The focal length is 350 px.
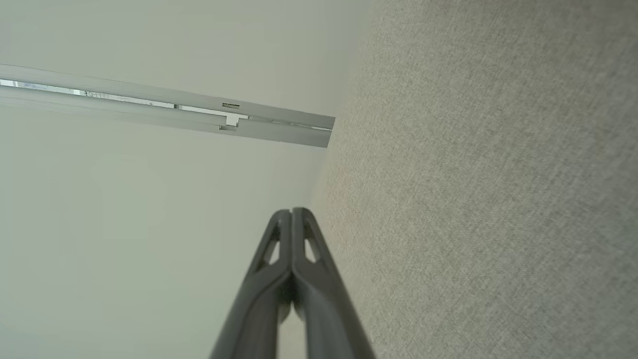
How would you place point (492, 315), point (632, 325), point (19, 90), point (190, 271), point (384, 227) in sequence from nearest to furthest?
point (632, 325) → point (492, 315) → point (384, 227) → point (19, 90) → point (190, 271)

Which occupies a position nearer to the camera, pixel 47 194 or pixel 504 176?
pixel 504 176

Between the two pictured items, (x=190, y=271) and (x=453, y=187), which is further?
(x=190, y=271)

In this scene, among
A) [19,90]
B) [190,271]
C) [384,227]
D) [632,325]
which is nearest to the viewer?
[632,325]

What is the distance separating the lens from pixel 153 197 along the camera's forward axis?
0.56 metres

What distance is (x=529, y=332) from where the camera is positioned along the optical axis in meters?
0.15

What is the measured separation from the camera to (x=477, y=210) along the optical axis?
19.1cm

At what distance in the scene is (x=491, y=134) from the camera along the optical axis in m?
0.19

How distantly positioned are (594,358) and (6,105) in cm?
63.5

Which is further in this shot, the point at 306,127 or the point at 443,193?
the point at 306,127

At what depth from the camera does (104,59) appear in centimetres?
43.8

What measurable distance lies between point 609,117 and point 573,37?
4.1 cm

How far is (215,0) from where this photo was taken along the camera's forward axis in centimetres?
44.0

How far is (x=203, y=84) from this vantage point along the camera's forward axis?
19.14 inches

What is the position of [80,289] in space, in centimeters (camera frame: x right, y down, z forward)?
(-46.2, 21.4, 61.1)

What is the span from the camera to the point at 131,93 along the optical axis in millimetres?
466

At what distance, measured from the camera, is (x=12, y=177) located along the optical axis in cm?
48.3

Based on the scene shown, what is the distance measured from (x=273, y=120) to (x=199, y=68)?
0.439ft

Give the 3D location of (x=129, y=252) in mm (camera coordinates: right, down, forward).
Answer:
(-349, 134, 594)

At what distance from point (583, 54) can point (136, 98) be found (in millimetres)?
493

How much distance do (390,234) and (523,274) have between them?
11.4cm

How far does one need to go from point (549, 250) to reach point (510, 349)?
0.05 meters

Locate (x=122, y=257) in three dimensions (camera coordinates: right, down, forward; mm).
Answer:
(-365, 145, 597)
